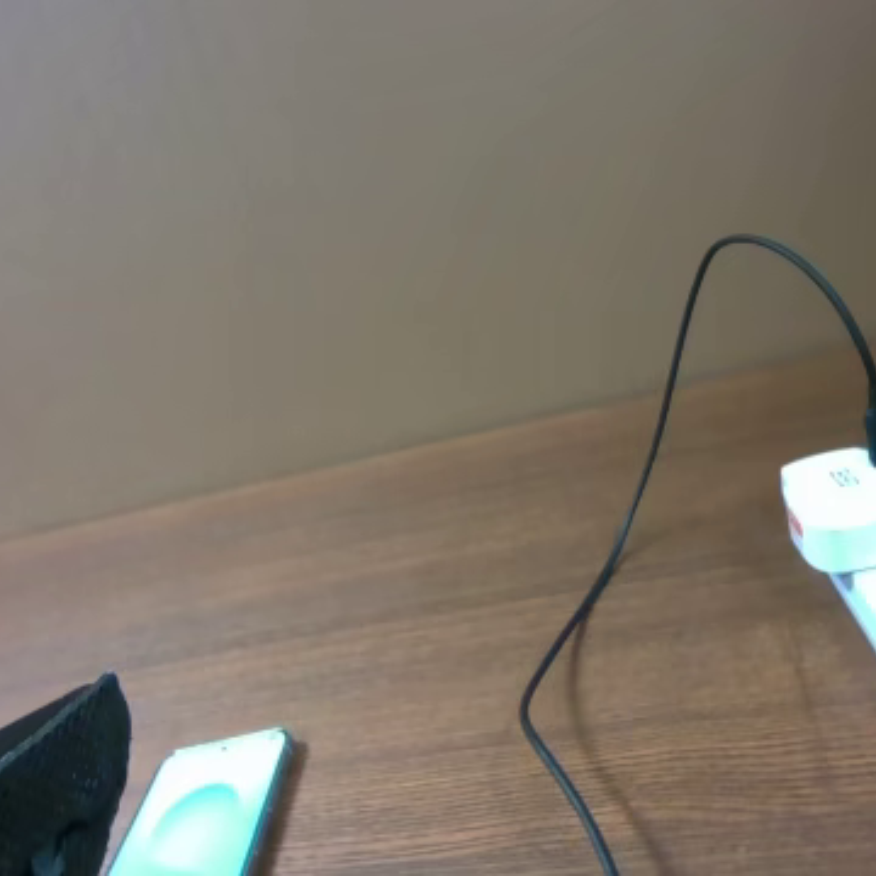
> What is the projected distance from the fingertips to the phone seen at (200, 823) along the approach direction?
6.5 inches
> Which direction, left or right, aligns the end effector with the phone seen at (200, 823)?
left
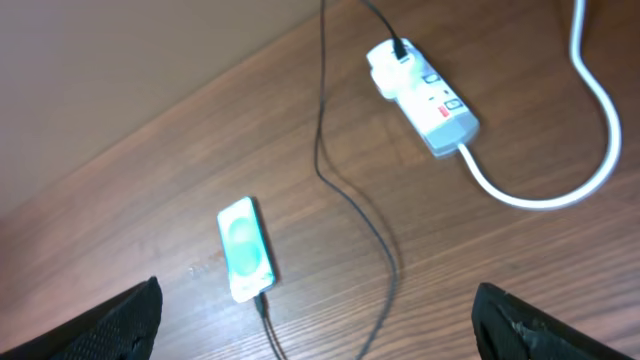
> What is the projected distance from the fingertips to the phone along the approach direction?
11.4 inches
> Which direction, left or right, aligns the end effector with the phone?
left
